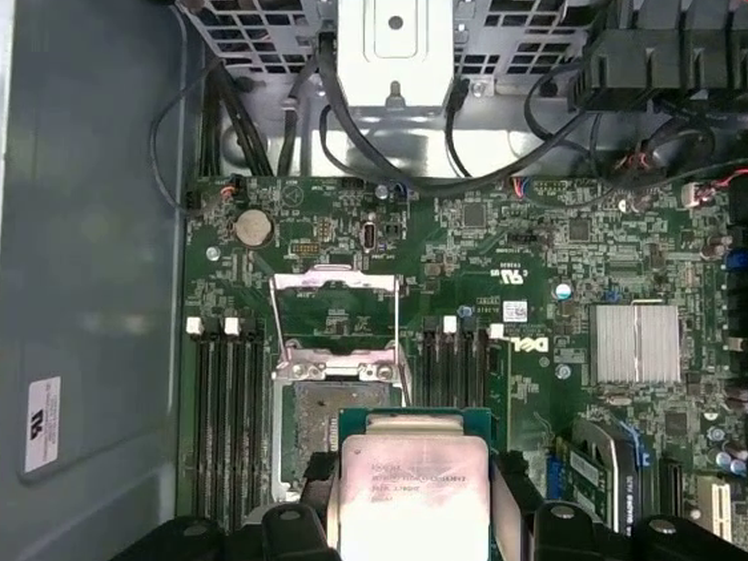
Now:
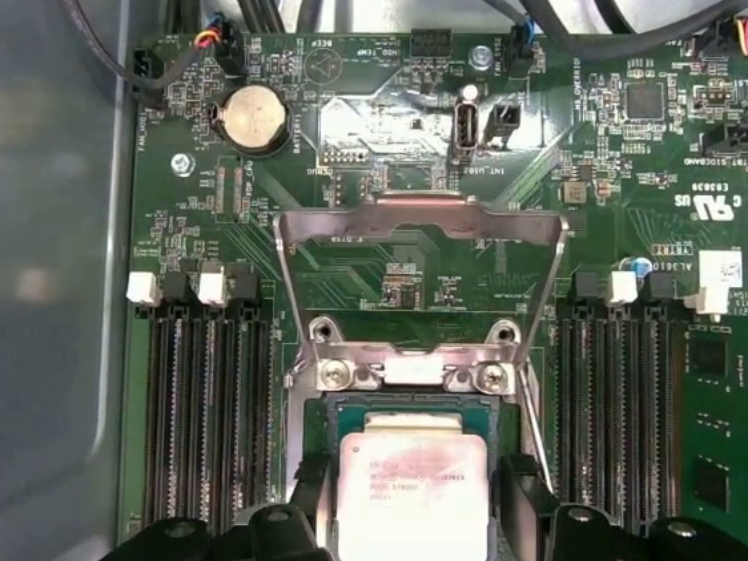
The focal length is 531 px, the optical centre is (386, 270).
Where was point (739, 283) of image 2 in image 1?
[525, 319]
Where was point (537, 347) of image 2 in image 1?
[411, 356]
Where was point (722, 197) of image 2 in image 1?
[516, 270]
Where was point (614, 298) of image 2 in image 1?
[444, 330]
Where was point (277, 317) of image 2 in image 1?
[267, 339]
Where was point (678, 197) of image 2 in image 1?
[492, 271]
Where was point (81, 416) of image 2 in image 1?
[161, 395]
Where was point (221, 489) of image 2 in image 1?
[237, 436]
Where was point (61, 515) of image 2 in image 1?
[154, 446]
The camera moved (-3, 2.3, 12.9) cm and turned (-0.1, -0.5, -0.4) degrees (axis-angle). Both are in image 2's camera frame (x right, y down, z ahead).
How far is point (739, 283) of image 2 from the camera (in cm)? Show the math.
Same point in image 1: (525, 319)
Lens distortion: small
With the camera's turn undone = (525, 319) rotated by (0.1, 0.5, 0.4) degrees = (530, 319)
Disparity in x = 530 − 739 = -209 px
Pixels from centre = 530 − 386 = 144 px
Depth = (focal length × move right − pixels from centre × move ahead) ÷ disparity = (531 × (-3) − 144 × 12.9) ÷ (-209) = (-1593 − 1857.6) ÷ (-209) = -3450.6 ÷ (-209) = 16.5 cm
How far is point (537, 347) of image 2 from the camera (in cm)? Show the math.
Same point in image 1: (411, 356)
Lens distortion: small
With the camera's turn undone = (411, 356) rotated by (0.1, 0.5, 0.4) degrees = (415, 355)
Disparity in x = 415 − 537 = -122 px
Pixels from centre = 415 − 386 = 29 px
Depth = (focal length × move right − pixels from centre × move ahead) ÷ disparity = (531 × (-3) − 29 × 12.9) ÷ (-122) = (-1593 − 374.1) ÷ (-122) = -1967.1 ÷ (-122) = 16.1 cm
